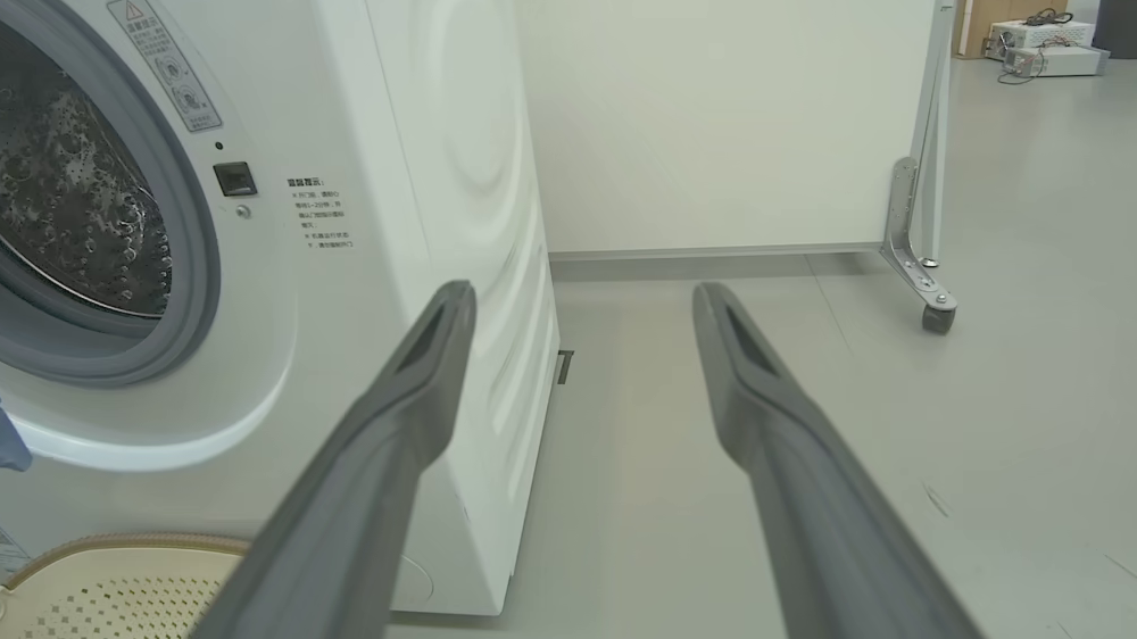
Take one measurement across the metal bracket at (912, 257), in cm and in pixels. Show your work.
Physical span ~ 26.0 cm
Opposite edges: (892, 182), (933, 329)
Span in the image = sqrt((933 - 892)**2 + (329 - 182)**2) = 153 px
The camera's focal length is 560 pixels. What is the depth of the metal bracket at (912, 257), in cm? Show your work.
Depth = focal length * physical span / span in the image = 560 * 26.0 / 153 = 95.2 cm
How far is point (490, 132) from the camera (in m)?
0.544
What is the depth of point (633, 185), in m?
1.008
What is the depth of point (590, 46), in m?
0.898
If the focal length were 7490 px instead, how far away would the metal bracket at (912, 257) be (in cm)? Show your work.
Depth = focal length * physical span / span in the image = 7490 * 26.0 / 153 = 1272.8 cm
